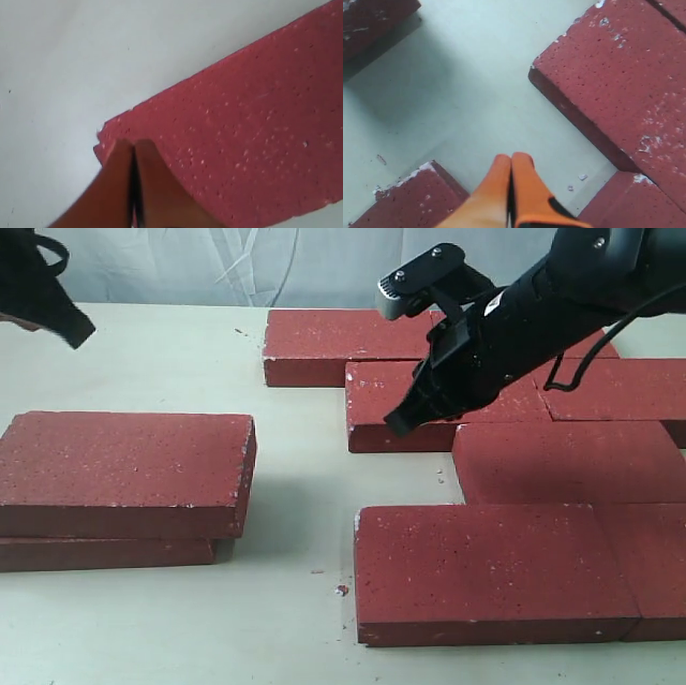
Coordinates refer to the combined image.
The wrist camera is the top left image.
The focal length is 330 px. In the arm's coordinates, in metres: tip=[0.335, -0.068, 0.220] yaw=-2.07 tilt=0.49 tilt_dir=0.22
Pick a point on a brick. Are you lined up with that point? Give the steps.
Brick: pixel (237, 154)
Spot straight below the gripper: (190, 121)
Gap right in the image ≈ 0.033 m
Gap up in the image ≈ -0.021 m
Image right, in the arm's axes = (cos(yaw), sin(yaw)) = (cos(-2.07), sin(-2.07)) = (-0.479, -0.878)
Image up, in the arm's axes = (-sin(yaw), cos(yaw)) = (0.878, -0.479)
Move = gap right × image right + gap up × image up = 0.033 × (-0.479, -0.878) + (-0.021) × (0.878, -0.479) = (-0.034, -0.019) m
Target = tip + move = (0.335, -0.068) + (-0.034, -0.019) = (0.301, -0.087) m
Length of the move = √((-0.034)² + (-0.019)²) = 0.039 m
Lined up (within 0.02 m)? 0.039 ≥ 0.02, so no
